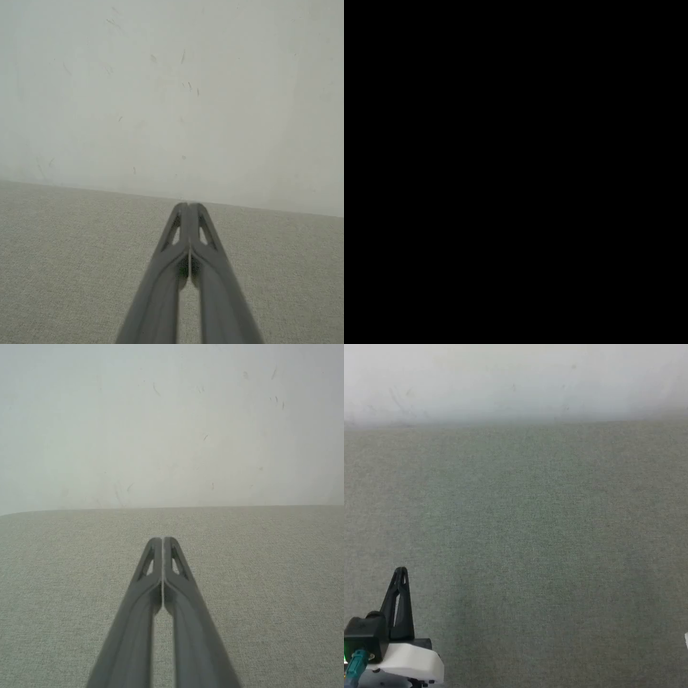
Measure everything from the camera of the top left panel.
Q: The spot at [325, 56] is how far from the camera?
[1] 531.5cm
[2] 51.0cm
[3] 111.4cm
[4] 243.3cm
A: 2
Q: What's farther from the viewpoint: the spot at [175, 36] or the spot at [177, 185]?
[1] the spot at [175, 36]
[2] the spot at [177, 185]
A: 2
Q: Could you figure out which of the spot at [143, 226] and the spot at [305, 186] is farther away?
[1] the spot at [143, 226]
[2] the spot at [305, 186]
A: 2
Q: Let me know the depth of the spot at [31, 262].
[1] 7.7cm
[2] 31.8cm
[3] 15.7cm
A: 2
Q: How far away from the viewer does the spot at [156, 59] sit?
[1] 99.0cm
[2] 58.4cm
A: 2
